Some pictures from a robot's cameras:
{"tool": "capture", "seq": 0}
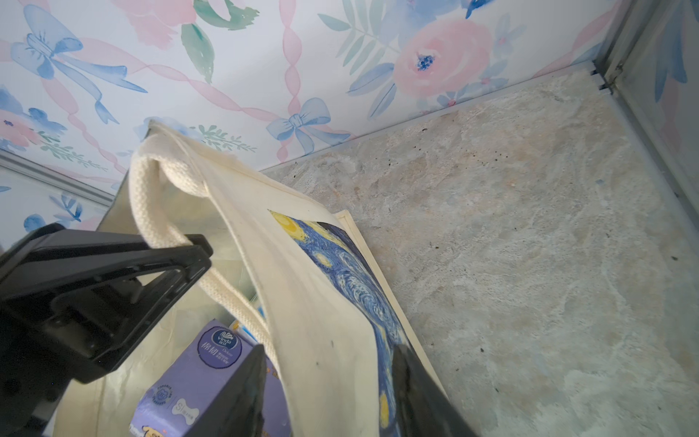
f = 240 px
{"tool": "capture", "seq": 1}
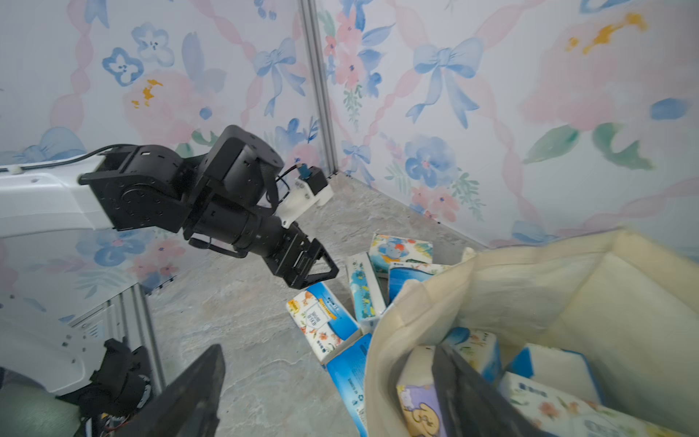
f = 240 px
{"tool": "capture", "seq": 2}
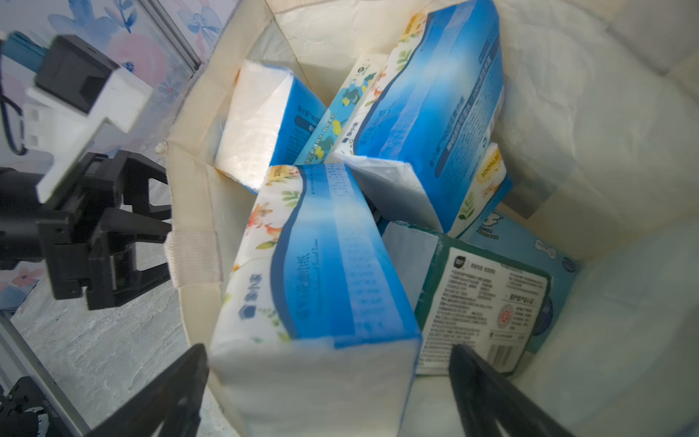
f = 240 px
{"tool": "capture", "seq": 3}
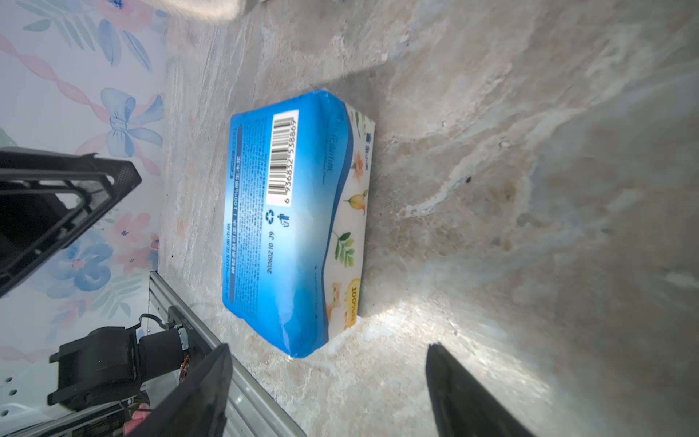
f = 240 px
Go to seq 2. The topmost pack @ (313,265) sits 1.4 in from the gripper's fingertips.
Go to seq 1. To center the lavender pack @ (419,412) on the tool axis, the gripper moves 3.2 in to the right and 6.8 in down.
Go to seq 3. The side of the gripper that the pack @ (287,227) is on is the left.
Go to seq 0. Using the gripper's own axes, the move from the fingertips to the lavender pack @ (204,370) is 4.8 in to the left, 5.2 in down and 3.2 in forward.
